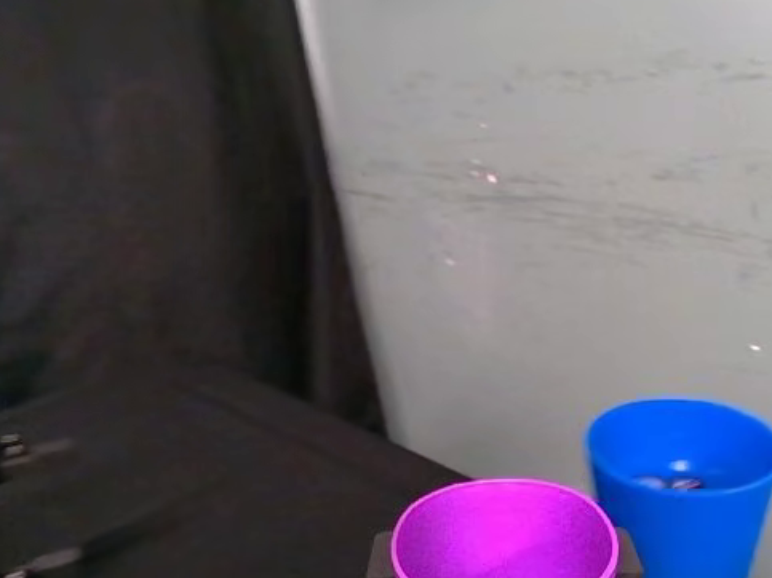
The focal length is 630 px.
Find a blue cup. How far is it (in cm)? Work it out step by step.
Location: (697, 535)
Endpoints: (597, 486), (760, 533)
Apparent size = sqrt((760 - 597)^2 + (533 - 486)^2) = 170 px
Physical size ≈ 5.1 cm
Distance = focal length * physical size / apparent size = 630 * 5.1 / 170 = 18.9 cm
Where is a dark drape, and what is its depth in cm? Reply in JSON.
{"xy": [146, 221], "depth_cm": 74.8}
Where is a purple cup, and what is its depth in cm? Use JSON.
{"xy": [505, 562], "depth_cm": 16.8}
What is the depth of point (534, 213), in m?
0.713
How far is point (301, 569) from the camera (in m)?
0.423
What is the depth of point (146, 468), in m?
0.557
